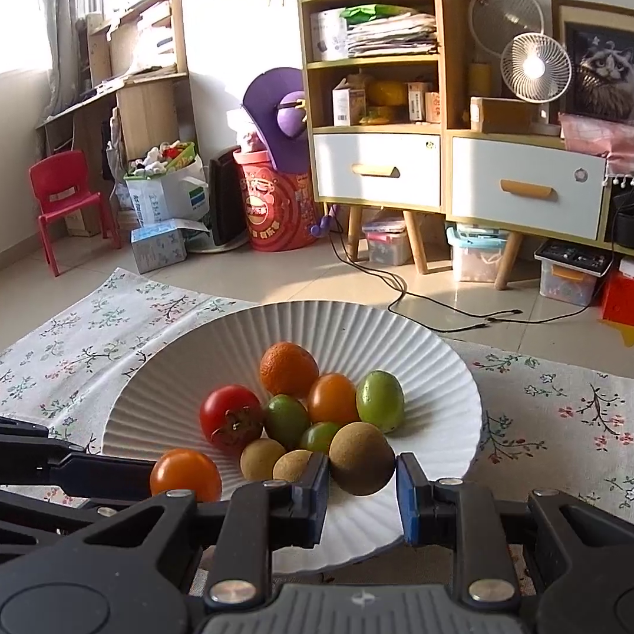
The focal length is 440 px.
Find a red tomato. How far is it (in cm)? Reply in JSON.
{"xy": [232, 412], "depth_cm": 21.6}
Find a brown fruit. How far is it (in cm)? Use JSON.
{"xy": [363, 459], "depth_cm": 14.0}
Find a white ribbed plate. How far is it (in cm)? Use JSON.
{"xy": [353, 340], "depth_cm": 29.1}
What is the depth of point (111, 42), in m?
1.536
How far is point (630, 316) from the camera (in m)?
0.900
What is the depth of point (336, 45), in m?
0.891
